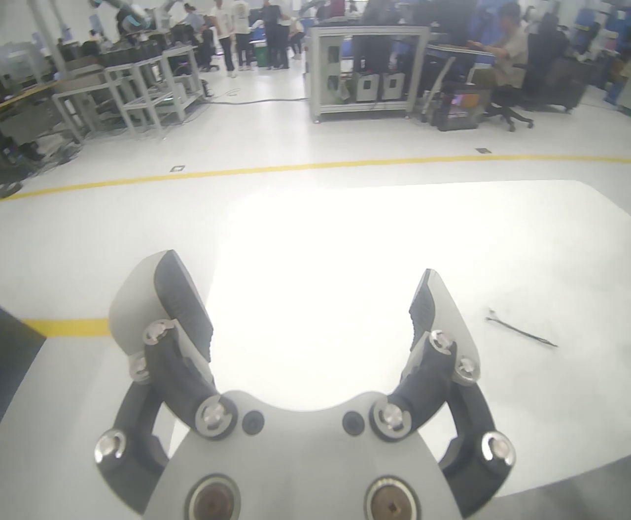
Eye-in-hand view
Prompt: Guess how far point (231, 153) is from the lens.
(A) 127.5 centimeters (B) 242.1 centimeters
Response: B

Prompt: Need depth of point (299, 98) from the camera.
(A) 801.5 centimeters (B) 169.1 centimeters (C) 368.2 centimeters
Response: C

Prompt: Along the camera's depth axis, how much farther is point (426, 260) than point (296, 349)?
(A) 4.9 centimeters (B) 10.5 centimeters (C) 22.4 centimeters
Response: B

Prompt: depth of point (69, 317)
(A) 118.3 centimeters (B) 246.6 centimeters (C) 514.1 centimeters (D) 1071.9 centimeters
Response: A

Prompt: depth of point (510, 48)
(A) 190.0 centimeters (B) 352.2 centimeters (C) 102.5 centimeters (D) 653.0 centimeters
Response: A

